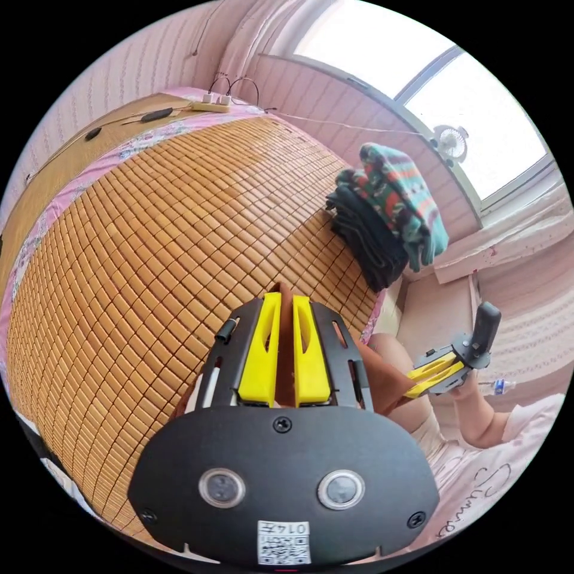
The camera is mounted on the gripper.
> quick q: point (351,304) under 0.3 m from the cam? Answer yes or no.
No.
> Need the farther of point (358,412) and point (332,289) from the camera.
Point (332,289).
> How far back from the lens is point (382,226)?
0.323 m.
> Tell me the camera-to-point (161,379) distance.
0.196 m.
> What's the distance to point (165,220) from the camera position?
0.261 m.
